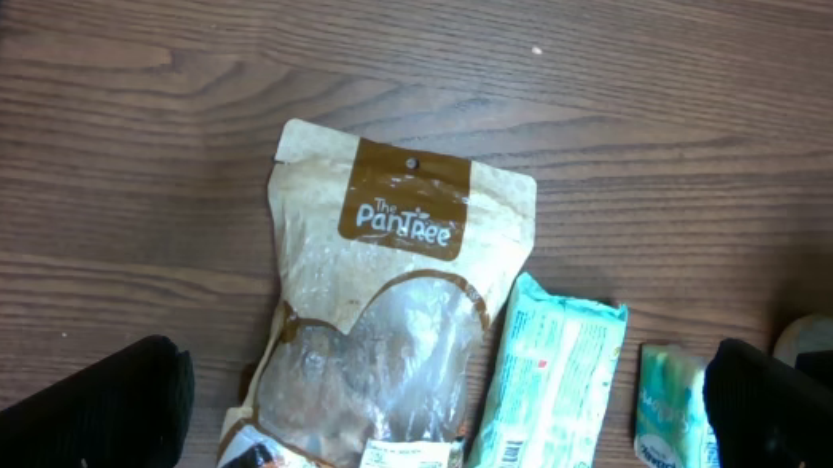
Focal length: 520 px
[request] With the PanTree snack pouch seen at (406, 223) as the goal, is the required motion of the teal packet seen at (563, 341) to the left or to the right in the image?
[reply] left
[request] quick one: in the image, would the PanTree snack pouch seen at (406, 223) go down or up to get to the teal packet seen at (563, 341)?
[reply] down
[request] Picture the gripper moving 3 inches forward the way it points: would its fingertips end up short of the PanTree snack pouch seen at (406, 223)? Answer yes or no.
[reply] yes
